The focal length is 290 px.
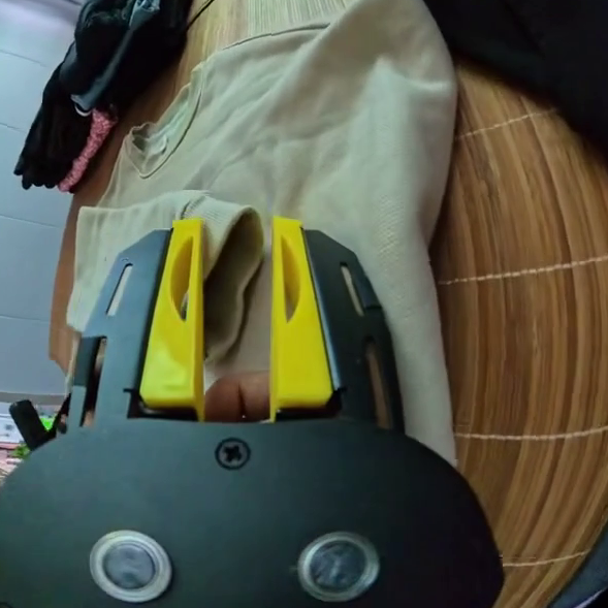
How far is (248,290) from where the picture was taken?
6.00 inches

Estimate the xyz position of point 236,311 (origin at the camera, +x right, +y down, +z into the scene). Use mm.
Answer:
(-34, 4, 147)

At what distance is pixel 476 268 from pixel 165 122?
34.6 centimetres

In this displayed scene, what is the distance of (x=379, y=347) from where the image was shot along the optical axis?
0.264ft

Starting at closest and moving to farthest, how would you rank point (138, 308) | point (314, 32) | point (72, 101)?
point (138, 308)
point (314, 32)
point (72, 101)

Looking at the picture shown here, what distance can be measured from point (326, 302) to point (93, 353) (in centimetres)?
6.7

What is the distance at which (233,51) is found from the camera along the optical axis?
176 mm

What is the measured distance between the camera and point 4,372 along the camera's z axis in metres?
0.859

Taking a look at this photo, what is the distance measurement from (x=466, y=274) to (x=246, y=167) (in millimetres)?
131

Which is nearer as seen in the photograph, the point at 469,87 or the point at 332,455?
the point at 332,455

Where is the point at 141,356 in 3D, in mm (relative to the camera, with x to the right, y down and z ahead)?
(-40, 15, 65)

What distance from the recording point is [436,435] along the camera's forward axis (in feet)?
0.284

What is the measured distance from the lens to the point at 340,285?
91mm

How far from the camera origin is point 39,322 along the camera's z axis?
3.243 feet

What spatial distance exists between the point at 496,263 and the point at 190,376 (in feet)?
0.353

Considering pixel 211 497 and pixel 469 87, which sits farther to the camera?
pixel 469 87

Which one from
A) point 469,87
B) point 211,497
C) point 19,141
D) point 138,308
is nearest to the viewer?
point 211,497

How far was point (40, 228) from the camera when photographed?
0.952m

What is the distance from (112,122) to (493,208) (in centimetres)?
65.6

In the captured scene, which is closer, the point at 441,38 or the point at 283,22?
the point at 441,38

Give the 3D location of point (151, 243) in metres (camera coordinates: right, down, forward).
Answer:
(-0.053, -0.020, 0.089)

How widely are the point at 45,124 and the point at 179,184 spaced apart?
1.764 feet

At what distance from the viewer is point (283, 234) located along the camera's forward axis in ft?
0.341
